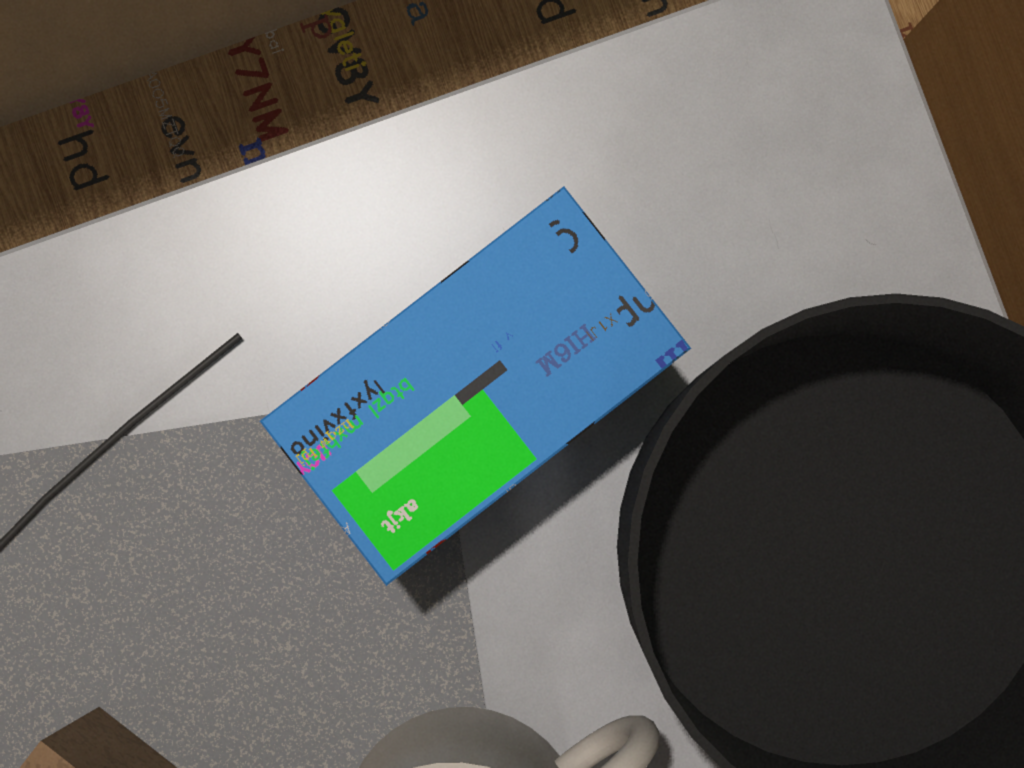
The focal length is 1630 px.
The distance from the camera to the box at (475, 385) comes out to 21.1 in.
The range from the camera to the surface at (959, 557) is 23.7 in.
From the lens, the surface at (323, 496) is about 21.0 in away.
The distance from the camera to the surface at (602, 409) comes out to 21.0 in.
